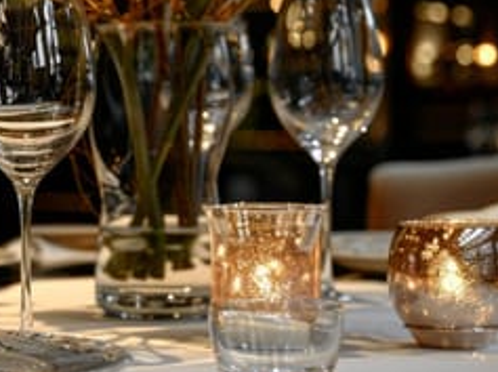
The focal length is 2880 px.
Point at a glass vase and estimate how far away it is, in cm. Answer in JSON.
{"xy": [158, 162], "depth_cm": 186.2}
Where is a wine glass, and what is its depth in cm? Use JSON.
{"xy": [24, 78], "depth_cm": 165.5}
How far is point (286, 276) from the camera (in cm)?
148.3
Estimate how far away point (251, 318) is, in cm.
146.5
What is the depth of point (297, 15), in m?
1.96
